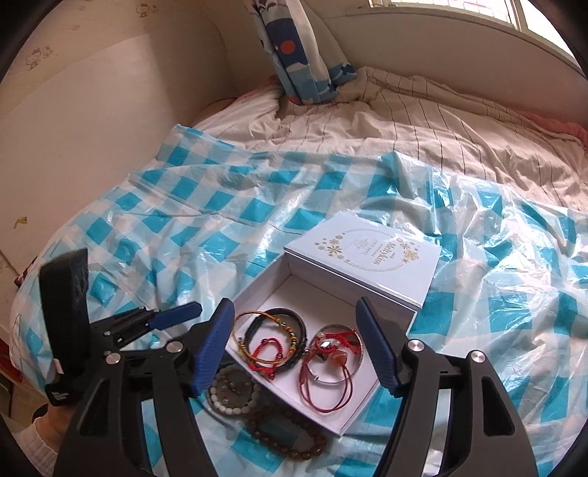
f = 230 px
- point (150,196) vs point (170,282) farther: point (150,196)
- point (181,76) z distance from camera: 69 centimeters
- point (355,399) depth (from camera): 18 centimeters
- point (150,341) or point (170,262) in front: point (150,341)
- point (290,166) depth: 50 centimeters
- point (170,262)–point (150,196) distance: 24 centimeters
